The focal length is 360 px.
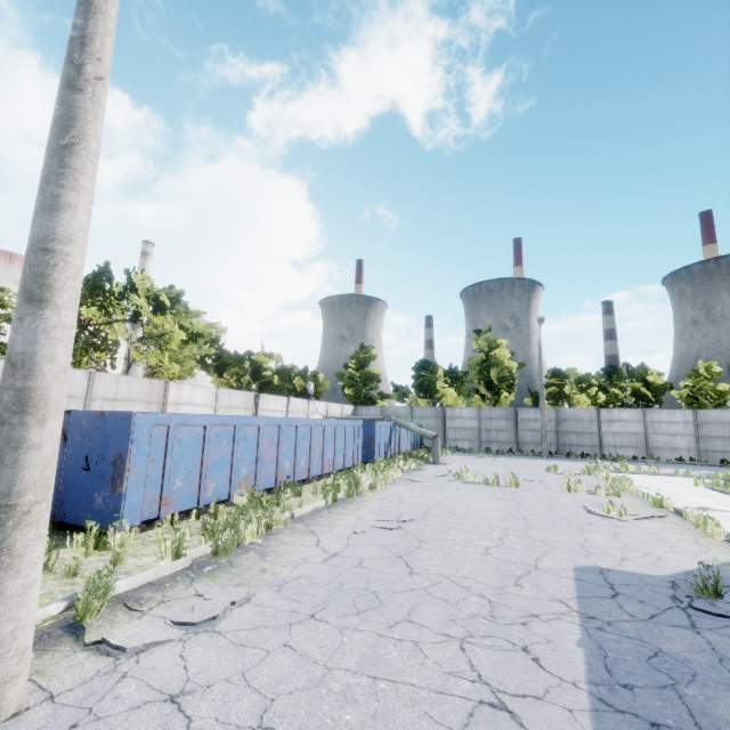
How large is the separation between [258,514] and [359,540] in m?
2.39

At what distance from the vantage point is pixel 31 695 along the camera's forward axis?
2926 mm

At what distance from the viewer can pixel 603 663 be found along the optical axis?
138 inches

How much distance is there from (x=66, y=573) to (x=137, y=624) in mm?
1982

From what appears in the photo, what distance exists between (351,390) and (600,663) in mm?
32961

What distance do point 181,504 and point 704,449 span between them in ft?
107

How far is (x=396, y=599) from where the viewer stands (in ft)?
15.3

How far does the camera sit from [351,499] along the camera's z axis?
35.0 ft

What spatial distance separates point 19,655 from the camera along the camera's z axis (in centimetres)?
278

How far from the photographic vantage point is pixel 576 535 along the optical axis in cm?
766

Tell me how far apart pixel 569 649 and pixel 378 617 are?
200 centimetres

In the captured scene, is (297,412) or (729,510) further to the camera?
(297,412)

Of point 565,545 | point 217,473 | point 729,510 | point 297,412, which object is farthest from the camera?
point 297,412

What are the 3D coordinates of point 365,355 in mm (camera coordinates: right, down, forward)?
(57, -977, 36781)

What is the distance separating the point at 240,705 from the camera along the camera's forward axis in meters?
2.88

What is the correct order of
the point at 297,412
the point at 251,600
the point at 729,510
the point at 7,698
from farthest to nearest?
the point at 297,412, the point at 729,510, the point at 251,600, the point at 7,698

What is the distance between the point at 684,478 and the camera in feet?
56.7

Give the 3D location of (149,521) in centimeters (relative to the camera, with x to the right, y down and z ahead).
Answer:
(-426, 311, 723)

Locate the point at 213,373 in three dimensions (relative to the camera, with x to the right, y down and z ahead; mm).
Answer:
(-9789, 554, 23641)

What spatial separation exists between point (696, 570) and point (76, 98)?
10046 mm

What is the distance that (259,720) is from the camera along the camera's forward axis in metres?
2.74

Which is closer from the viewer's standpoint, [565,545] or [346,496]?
[565,545]

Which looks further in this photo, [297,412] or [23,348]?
[297,412]
